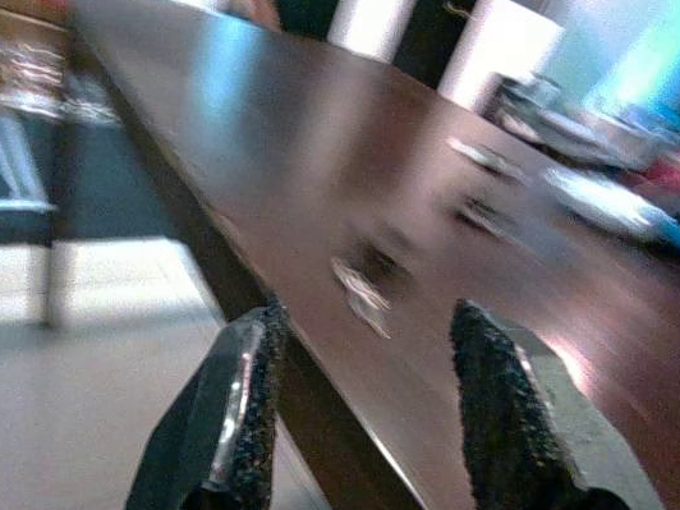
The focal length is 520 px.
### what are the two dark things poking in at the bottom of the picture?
the gripper's fingers

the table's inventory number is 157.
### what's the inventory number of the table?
157

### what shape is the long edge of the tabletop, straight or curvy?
the edge runs in a straight line.

### I'd like the distance from the camera to point (63, 203). Answer in inches.
35.6

### Could you estimate how far the spot seen at (362, 281) is from the camera in inches?
11.6

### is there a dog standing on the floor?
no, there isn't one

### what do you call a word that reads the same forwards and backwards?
a word like that is called a palindrome.

